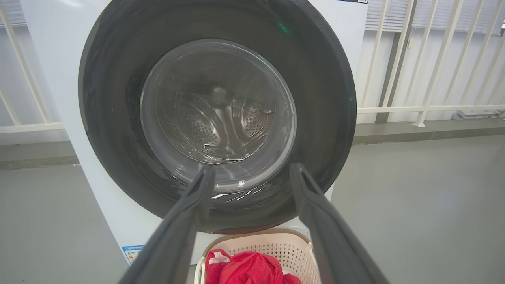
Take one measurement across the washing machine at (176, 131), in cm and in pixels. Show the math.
Real size ≈ 52.9 cm
Edges: (67, 131), (353, 131)
Size in the image = 353 - 67 = 286 px
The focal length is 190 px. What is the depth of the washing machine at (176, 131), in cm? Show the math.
Distance from the camera = focal length * real size / size in the image = 190 * 52.9 / 286 = 35.1 cm
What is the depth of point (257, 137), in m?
0.437
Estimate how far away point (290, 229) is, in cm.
55.3
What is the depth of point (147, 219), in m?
0.469
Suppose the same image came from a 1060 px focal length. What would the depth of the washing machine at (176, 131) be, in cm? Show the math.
Distance from the camera = focal length * real size / size in the image = 1060 * 52.9 / 286 = 196.1 cm
